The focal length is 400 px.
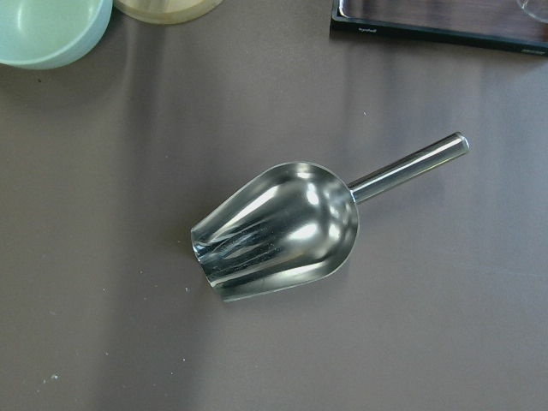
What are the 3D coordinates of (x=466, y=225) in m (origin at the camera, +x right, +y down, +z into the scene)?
(0.170, 0.019, 0.352)

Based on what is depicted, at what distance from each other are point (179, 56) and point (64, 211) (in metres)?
0.176

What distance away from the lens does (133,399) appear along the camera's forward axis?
1.161 feet

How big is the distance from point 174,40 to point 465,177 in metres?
0.291

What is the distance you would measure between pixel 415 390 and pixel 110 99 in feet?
1.242

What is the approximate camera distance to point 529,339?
1.141 ft

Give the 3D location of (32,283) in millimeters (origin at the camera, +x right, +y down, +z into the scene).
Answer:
(-221, 72, 359)

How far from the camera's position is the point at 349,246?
31.4 cm

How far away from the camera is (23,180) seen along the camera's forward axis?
36.2cm

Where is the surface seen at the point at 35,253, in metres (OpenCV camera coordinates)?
(-0.218, 0.044, 0.360)

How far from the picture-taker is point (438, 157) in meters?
0.302

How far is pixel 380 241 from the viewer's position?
0.353 metres

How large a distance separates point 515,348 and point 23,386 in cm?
44.2

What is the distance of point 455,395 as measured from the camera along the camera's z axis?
0.348 meters

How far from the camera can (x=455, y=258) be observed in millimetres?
351

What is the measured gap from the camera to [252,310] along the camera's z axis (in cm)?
35.4

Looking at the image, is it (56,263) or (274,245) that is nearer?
(274,245)

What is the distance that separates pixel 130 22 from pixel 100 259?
0.717 feet

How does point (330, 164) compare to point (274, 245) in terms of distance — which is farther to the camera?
point (330, 164)

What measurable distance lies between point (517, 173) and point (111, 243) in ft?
1.212
